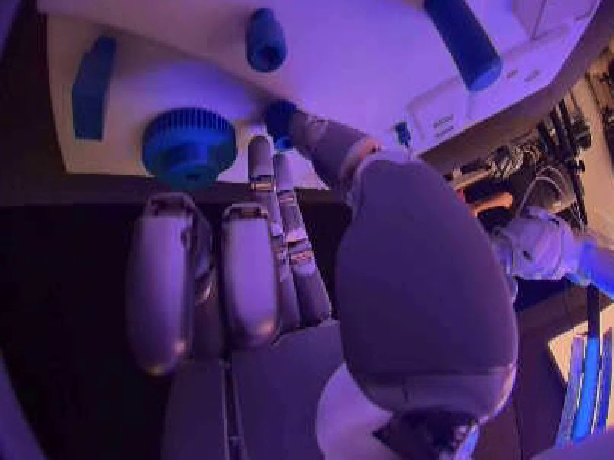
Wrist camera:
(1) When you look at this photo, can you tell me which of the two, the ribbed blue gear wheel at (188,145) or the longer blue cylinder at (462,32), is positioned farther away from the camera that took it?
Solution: the ribbed blue gear wheel
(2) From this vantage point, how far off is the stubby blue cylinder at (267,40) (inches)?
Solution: 2.0 in
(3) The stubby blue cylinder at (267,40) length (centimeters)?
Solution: 1.8 cm
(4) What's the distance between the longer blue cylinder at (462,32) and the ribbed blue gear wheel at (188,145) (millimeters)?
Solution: 134 mm
